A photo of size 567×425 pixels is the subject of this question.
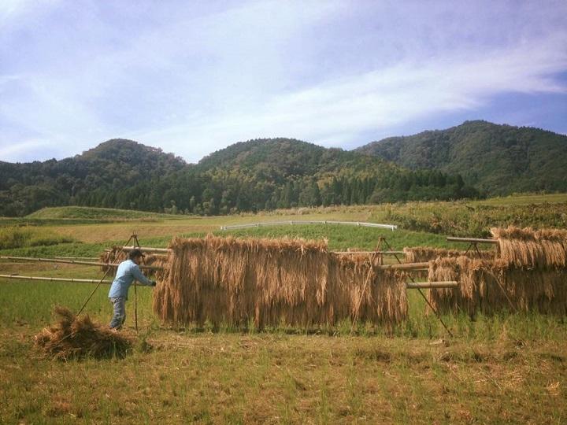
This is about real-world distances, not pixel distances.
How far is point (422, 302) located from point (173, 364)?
25.4 ft

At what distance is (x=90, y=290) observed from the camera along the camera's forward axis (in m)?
16.5

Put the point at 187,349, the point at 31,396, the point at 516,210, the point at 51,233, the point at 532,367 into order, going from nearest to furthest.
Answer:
1. the point at 31,396
2. the point at 532,367
3. the point at 187,349
4. the point at 516,210
5. the point at 51,233

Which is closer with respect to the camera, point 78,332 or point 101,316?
point 78,332

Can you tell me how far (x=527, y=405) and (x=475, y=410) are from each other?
0.74m

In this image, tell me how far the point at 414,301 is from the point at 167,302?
7059 millimetres

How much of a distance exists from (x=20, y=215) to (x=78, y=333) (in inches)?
2680

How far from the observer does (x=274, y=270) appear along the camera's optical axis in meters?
10.2

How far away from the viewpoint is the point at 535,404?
218 inches

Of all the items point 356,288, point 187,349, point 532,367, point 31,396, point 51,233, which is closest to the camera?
point 31,396

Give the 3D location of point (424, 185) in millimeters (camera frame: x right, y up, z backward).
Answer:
(25300, 4863, -76562)

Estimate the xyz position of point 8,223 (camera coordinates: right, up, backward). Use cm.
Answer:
(-3024, -117, -4700)

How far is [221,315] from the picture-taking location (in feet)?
33.4

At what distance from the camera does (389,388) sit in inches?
246

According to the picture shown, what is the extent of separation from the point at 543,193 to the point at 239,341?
43.2m

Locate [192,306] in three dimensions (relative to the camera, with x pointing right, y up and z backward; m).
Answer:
(-2.17, -2.25, -10.22)

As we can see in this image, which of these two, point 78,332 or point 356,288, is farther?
point 356,288

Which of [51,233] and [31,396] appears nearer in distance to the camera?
[31,396]

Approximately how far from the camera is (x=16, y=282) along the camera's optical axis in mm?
18953

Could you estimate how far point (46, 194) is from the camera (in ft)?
242

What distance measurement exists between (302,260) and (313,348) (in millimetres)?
2483

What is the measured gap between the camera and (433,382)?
21.3ft

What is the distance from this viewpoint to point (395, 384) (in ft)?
21.0
